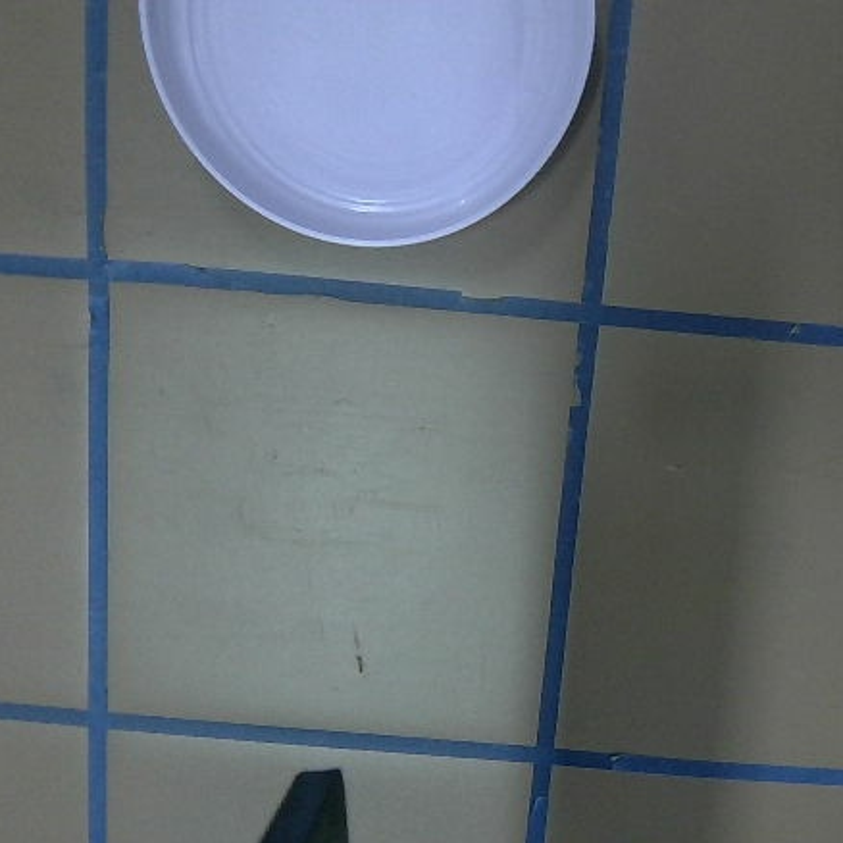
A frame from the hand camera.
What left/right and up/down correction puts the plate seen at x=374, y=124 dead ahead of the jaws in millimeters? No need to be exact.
95 left and 188 up

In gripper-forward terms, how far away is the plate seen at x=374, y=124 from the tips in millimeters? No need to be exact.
283

